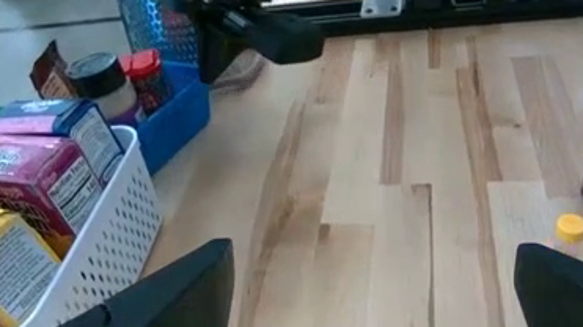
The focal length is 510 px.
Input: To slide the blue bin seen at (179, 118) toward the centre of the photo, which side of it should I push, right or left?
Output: Left
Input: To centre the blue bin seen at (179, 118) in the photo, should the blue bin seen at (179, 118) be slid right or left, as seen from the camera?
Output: Right
